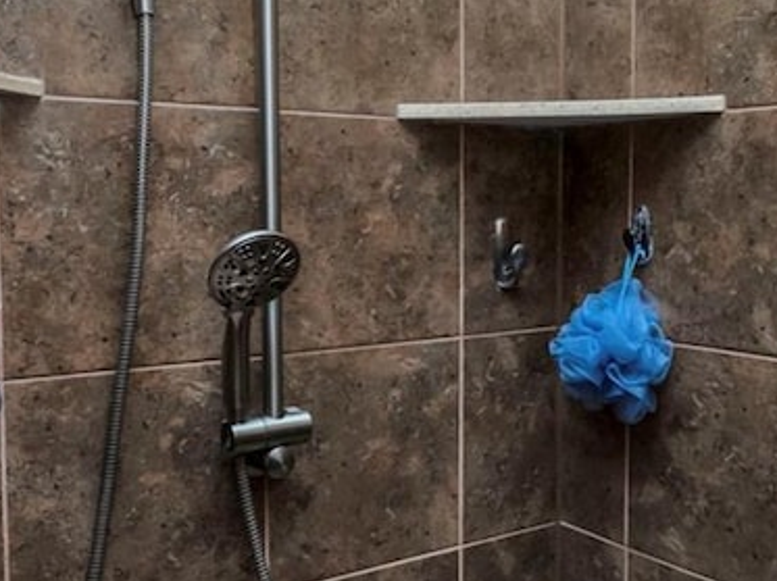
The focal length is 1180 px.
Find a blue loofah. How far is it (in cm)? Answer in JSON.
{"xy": [615, 350], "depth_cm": 152.1}
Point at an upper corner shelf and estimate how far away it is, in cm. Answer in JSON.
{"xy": [563, 113], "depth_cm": 147.0}
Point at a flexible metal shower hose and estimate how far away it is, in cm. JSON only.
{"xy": [107, 517], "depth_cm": 130.3}
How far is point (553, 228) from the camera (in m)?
1.69
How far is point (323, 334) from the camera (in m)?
1.49
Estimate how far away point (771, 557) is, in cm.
143.9
